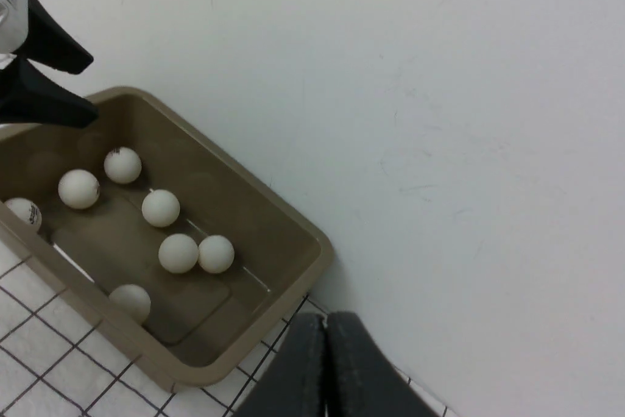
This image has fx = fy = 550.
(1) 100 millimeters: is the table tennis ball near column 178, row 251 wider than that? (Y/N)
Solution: N
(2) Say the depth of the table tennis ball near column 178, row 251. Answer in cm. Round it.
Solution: around 56 centimeters
